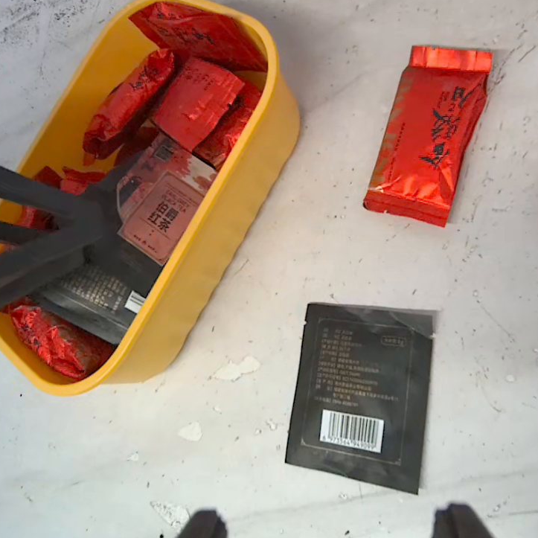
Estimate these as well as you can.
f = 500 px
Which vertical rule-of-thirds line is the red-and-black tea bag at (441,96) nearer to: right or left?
right
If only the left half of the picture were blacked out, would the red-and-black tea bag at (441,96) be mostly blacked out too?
no
